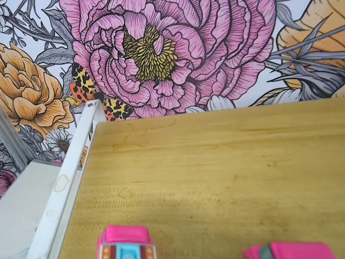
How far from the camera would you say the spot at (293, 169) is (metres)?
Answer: Around 0.161 m.
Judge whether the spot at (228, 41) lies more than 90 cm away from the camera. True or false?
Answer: False.
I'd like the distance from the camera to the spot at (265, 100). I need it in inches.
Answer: Somewhere near 16.8 in.
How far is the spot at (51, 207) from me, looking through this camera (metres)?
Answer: Somewhere near 0.111 m.
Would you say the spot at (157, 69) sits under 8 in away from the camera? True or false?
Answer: False.
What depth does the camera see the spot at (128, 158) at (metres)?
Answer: I'd estimate 0.174 m.
